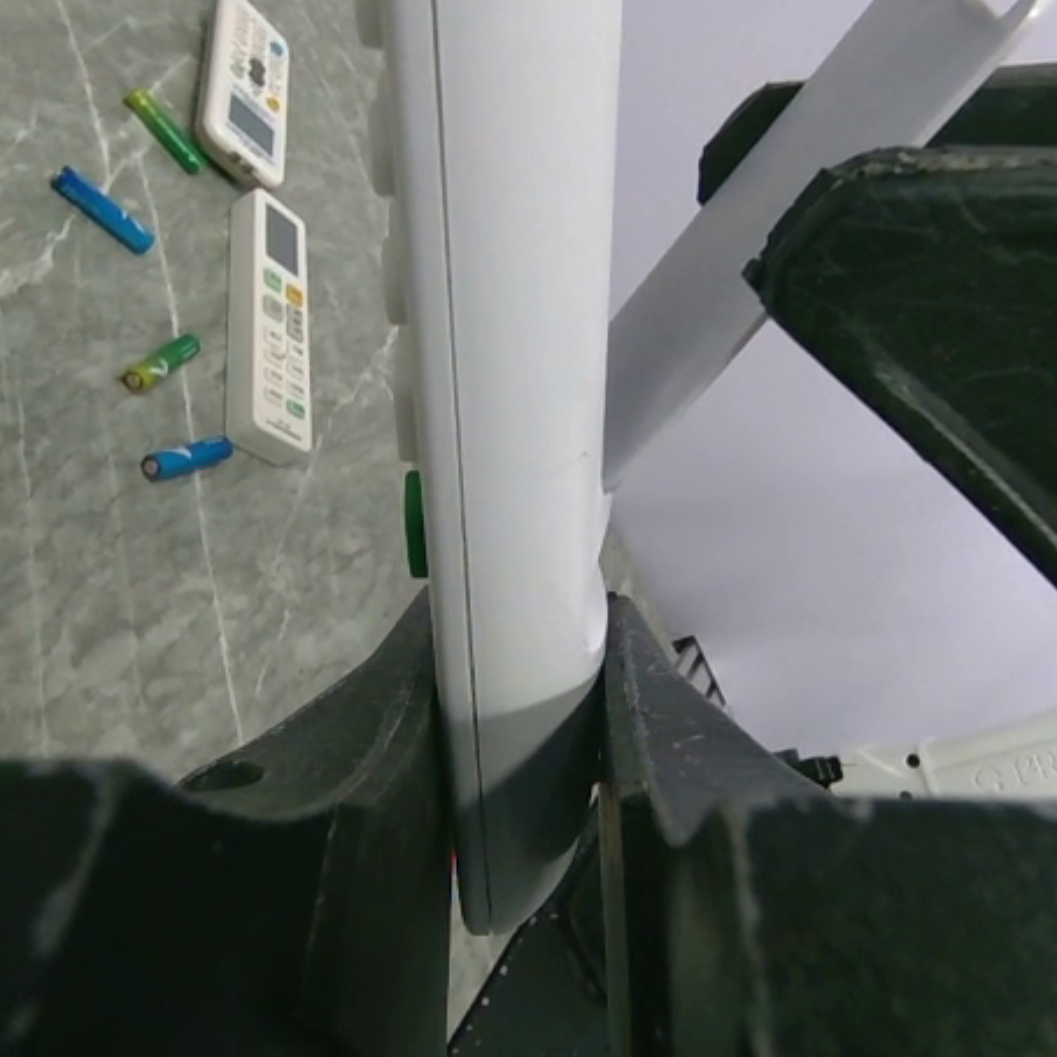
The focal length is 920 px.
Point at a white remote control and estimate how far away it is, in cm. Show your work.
Position in the image: (268, 371)
Edge pixels: (229, 327), (308, 327)
Apparent span = 308 − 229 = 79 px
Real span ≈ 3.9 cm
Distance from the camera = focal length × real span / apparent span = 920 × 3.9 / 79 = 45.4 cm
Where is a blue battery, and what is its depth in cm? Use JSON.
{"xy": [73, 185], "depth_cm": 36.7}
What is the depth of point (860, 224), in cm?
7.1
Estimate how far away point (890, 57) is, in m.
0.092
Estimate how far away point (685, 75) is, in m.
0.739
